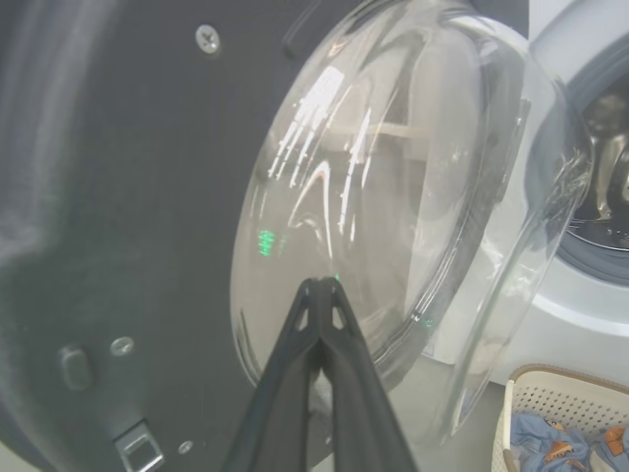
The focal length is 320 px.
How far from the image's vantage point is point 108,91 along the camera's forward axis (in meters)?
0.081

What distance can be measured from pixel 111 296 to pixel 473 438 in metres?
0.662

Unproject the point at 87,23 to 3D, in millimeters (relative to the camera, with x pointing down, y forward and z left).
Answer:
(-48, 75, 52)

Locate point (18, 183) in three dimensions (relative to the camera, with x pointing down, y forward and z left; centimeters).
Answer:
(-1.2, 7.5, 6.8)

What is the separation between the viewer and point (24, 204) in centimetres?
7.6

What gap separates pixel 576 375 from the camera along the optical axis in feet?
1.592

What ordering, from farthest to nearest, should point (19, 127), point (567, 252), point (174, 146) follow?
1. point (567, 252)
2. point (174, 146)
3. point (19, 127)

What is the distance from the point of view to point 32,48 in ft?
0.233

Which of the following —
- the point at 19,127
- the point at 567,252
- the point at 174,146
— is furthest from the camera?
the point at 567,252

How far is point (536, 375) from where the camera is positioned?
504 mm

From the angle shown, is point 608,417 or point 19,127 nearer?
point 19,127

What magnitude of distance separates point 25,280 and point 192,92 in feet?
0.214

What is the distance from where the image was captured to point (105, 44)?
7.9 cm

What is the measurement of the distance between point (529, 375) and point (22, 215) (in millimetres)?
648

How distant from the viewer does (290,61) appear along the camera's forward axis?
11.4 centimetres

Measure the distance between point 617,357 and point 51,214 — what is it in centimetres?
68.7

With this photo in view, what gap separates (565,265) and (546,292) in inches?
2.11

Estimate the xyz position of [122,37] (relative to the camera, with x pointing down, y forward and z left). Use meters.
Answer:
(-0.048, 0.081, 0.046)

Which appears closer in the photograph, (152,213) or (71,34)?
(71,34)

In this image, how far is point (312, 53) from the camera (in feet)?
0.385

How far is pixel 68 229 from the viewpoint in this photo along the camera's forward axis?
83mm

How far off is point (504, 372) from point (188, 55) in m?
0.687

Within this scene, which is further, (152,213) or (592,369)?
(592,369)
